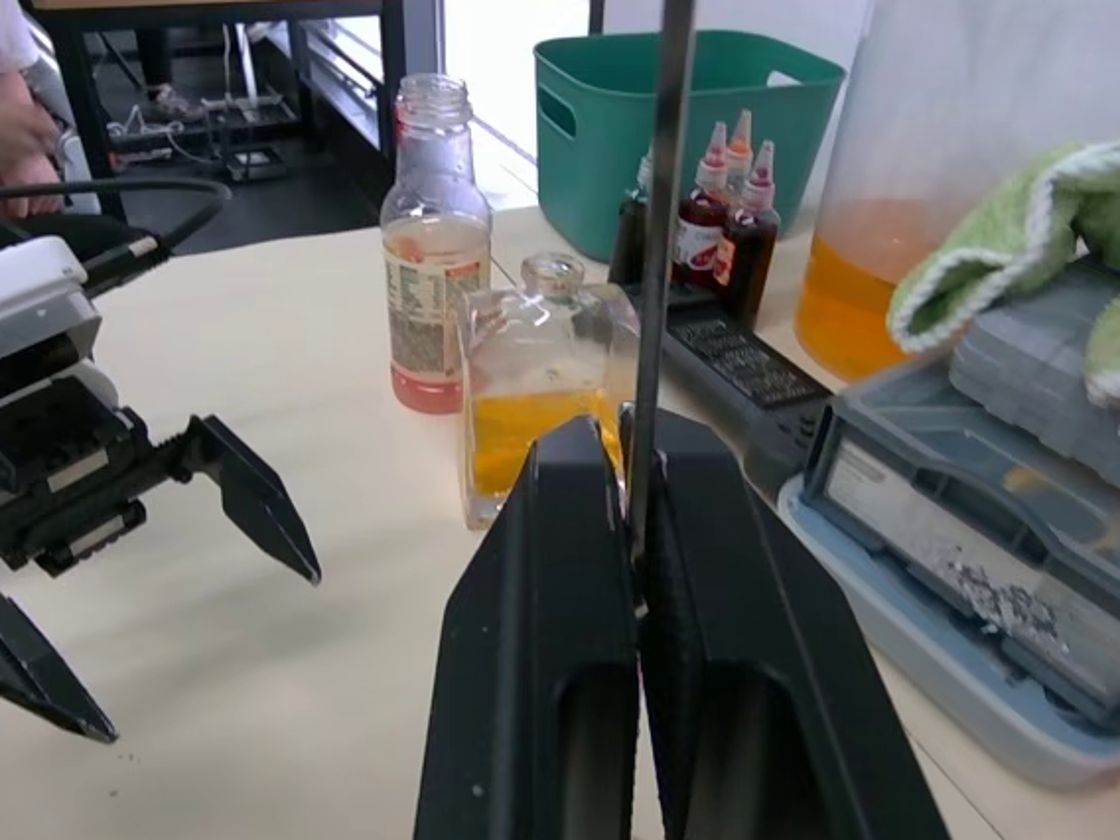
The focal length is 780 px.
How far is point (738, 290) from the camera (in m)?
0.56
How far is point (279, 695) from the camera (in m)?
0.32
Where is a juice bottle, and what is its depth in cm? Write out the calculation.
Pixel: (702, 211)
Opposite edges: (689, 283), (719, 122)
Apparent size = sqrt((719 - 689)**2 + (283 - 122)**2) = 164 px
Physical size ~ 11.3 cm
Distance = focal length * physical size / apparent size = 780 * 11.3 / 164 = 53.7 cm
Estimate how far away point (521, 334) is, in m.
0.36
